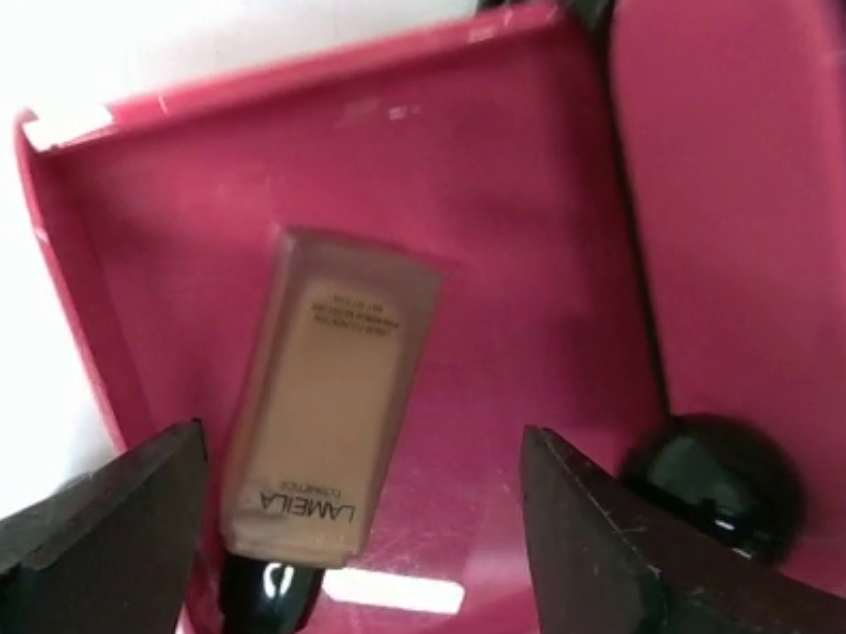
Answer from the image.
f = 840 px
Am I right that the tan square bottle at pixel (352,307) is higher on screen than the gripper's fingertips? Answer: yes
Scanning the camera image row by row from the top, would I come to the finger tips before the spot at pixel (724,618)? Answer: yes
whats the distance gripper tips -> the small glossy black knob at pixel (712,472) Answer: 0.059 meters
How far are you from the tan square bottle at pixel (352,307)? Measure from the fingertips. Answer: 0.033 meters
